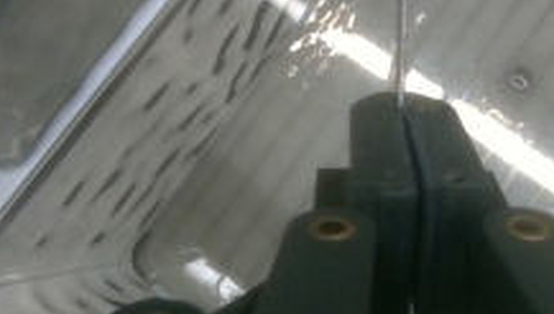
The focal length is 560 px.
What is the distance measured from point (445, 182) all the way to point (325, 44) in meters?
0.123

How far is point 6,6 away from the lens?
153mm

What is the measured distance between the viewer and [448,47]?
183 millimetres

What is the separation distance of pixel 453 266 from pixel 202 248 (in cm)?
12.8

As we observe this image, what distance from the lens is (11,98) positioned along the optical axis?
7.13 inches

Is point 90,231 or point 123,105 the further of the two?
point 90,231

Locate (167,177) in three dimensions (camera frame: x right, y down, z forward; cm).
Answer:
(-3.4, 0.6, 18.4)

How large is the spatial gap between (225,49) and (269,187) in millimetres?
53

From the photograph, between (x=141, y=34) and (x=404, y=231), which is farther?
(x=141, y=34)

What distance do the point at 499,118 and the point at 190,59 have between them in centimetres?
10.3

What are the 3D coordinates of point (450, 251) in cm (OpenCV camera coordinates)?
(2.4, 1.3, 7.7)

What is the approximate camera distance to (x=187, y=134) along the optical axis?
6.91 inches

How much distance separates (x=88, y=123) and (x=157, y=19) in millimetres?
27

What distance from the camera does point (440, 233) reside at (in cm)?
7.7

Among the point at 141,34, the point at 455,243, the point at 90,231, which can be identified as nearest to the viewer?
the point at 455,243

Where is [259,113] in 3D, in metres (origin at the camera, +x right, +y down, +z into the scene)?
(-0.006, -0.015, 0.195)

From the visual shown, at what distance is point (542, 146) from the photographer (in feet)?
0.575

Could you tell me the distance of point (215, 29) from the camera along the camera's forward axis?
0.480 ft

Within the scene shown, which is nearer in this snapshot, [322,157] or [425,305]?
[425,305]

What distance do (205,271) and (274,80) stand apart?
0.224 ft

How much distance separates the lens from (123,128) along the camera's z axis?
14.1 cm

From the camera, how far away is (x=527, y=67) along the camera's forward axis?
0.178 m

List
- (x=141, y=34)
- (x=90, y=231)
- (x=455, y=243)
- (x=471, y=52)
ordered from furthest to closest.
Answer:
(x=471, y=52), (x=90, y=231), (x=141, y=34), (x=455, y=243)
